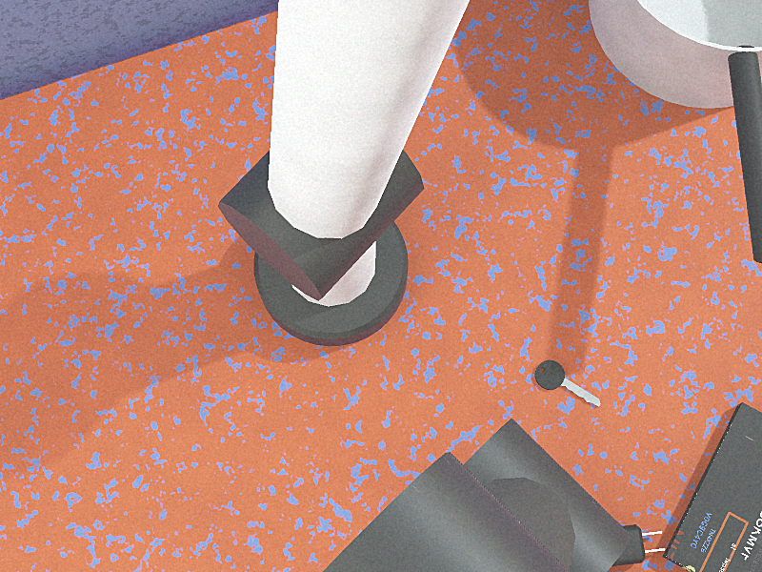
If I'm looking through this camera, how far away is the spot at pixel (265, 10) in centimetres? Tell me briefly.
Roughly 108.3 cm from the viewpoint.

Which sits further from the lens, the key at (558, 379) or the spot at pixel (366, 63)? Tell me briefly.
Farther: the key at (558, 379)

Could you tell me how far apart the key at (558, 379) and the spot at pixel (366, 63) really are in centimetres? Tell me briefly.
56.1 cm or so.

